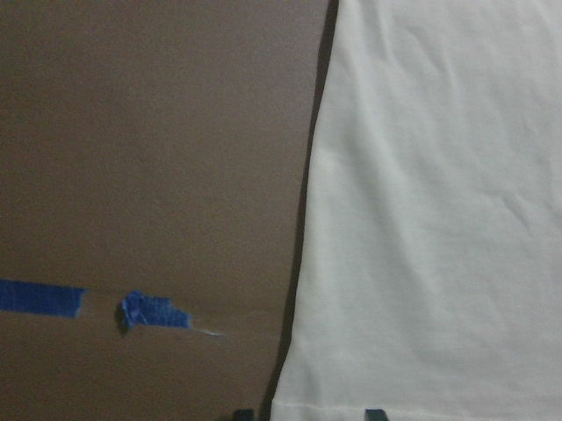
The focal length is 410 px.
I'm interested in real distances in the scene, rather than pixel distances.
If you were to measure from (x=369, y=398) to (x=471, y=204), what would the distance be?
96 millimetres

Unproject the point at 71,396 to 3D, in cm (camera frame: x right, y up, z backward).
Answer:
(-7.0, -6.1, -13.5)

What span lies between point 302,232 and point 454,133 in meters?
0.086

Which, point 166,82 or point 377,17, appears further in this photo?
point 377,17

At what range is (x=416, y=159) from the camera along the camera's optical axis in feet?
0.589

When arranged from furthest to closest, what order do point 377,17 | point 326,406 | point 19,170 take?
point 377,17, point 326,406, point 19,170

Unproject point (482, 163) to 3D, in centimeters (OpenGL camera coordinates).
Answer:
(9.3, 2.3, -19.0)

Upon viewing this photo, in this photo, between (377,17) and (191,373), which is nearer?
(191,373)

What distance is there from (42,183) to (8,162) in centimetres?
1.2

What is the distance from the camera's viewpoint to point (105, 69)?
0.146 meters

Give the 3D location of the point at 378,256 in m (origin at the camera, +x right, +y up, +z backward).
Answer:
(0.040, -0.018, -0.170)

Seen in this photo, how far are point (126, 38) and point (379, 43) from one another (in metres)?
0.104

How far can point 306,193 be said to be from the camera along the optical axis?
164 mm

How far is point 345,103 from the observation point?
0.561 feet

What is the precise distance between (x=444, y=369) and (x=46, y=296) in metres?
0.159

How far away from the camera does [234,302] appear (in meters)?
0.153

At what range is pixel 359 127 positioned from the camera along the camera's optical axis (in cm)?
17.2

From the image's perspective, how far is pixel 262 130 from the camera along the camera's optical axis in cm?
16.1

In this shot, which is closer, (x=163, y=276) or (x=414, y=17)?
(x=163, y=276)

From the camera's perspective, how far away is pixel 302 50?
169 mm

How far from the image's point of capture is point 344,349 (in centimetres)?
16.3

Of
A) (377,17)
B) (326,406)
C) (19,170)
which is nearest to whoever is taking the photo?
(19,170)

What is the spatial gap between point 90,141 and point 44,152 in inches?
0.59
